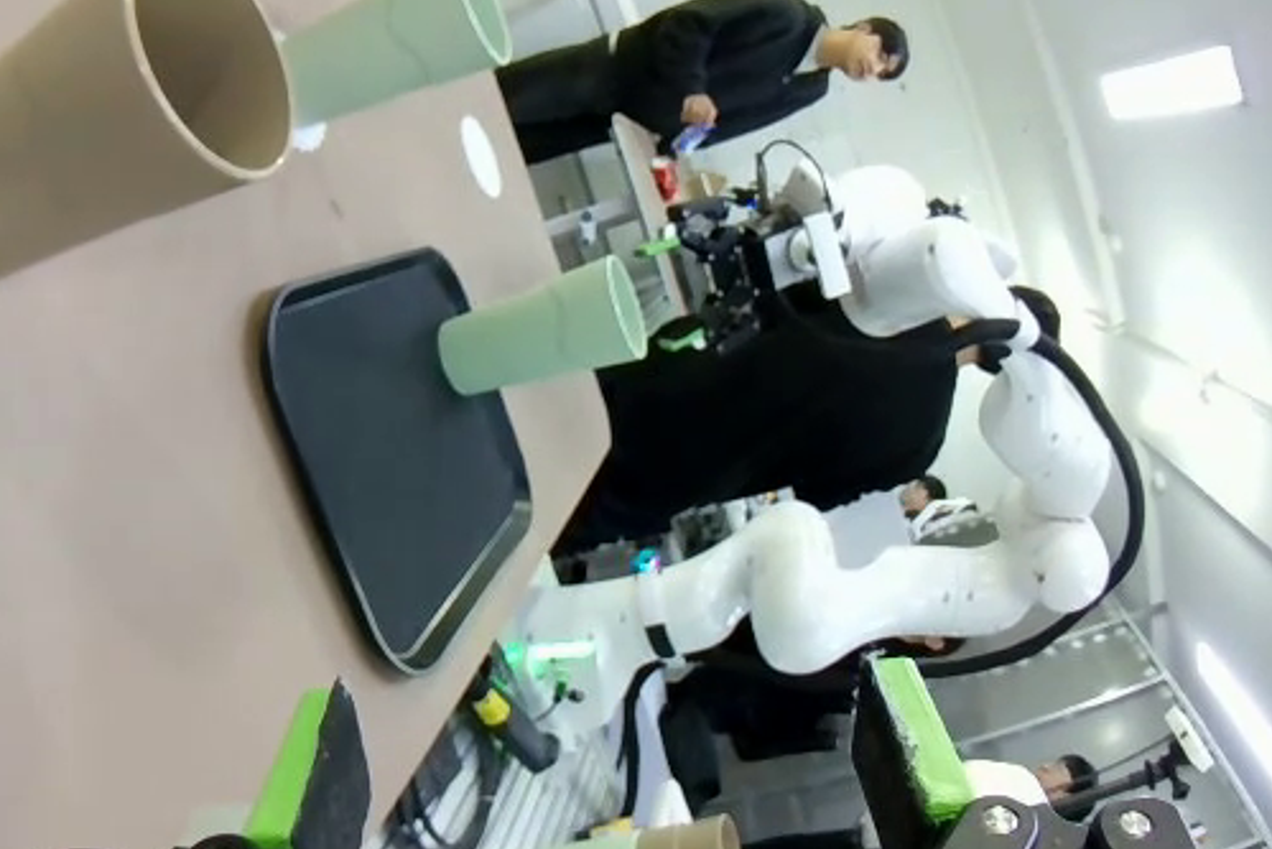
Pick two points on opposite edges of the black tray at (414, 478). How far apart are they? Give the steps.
Real size: about 26.2 cm
Edges: (340, 273), (464, 619)
Size in pixels = sqrt((464 - 340)^2 + (619 - 273)^2) = 368 px
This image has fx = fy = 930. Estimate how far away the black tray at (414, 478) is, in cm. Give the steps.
Depth = focal length * real size / size in pixels = 930 * 26.2 / 368 = 66.2 cm
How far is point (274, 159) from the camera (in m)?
0.282
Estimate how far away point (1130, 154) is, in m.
3.199
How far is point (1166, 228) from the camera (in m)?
3.081
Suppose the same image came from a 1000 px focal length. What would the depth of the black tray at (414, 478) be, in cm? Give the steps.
Depth = focal length * real size / size in pixels = 1000 * 26.2 / 368 = 71.2 cm
